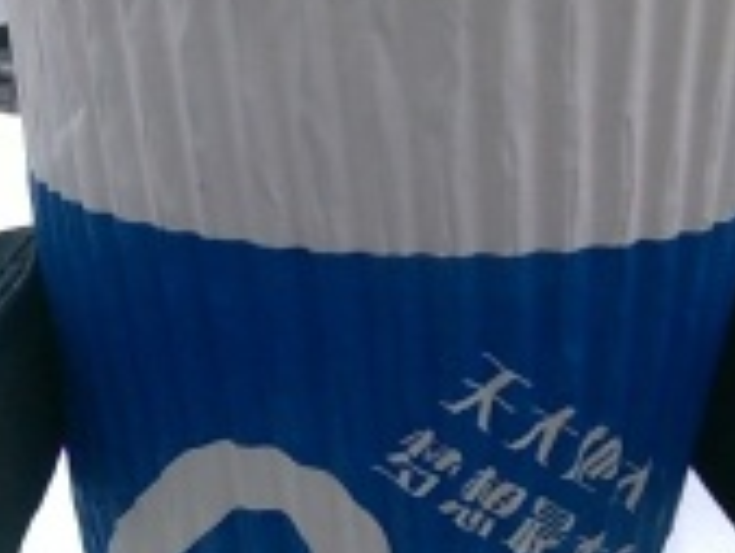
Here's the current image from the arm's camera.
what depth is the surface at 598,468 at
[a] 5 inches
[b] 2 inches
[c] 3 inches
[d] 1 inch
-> [c]
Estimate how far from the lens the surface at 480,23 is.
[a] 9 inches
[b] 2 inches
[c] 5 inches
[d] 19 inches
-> [b]
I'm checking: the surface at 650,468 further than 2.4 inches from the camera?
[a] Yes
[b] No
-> [a]
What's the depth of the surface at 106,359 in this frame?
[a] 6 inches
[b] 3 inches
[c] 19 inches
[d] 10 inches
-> [b]
